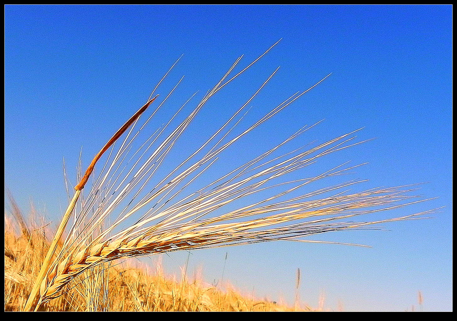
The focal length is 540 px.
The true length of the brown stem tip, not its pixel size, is 56 mm.
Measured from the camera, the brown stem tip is 244 mm away.
